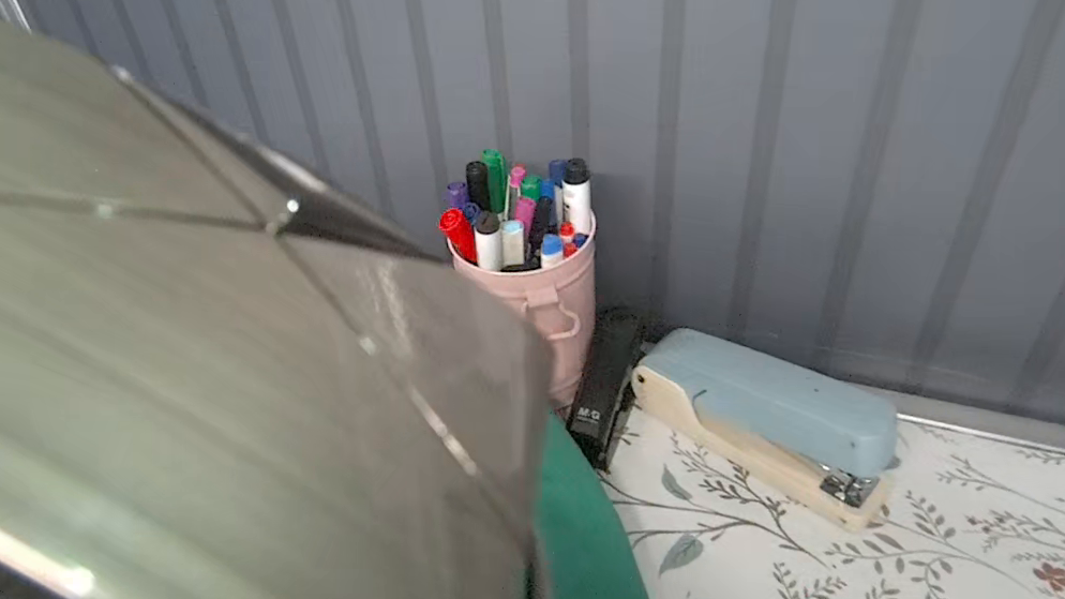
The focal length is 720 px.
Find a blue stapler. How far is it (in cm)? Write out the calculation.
Position in the image: (779, 419)
Endpoints: (745, 466), (799, 368)
Span in pixels = sqrt((799 - 745)^2 + (466 - 368)^2) = 112 px
Actual span: about 6.5 cm
Depth = focal length * actual span / span in pixels = 720 * 6.5 / 112 = 41.8 cm
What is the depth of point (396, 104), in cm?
53.4
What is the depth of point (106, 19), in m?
0.62
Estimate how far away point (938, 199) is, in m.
0.41
